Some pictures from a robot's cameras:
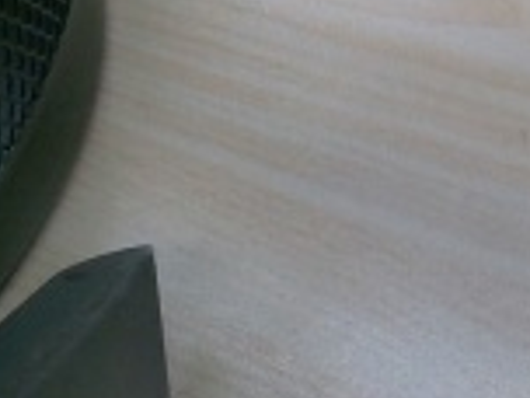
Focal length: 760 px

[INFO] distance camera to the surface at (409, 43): 5.5 inches
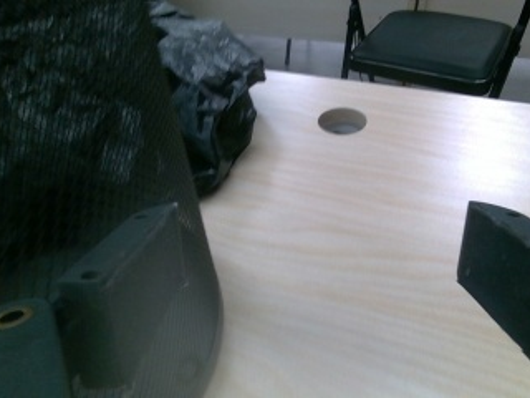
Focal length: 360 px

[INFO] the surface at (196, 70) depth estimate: 12.1 inches
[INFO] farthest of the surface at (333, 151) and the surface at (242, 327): the surface at (333, 151)
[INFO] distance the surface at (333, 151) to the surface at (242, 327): 7.3 inches
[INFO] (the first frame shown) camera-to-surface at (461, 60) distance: 5.4 inches
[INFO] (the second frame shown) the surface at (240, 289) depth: 9.8 inches
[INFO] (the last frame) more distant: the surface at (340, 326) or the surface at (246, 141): the surface at (246, 141)
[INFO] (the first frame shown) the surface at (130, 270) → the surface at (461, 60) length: 3.0 inches
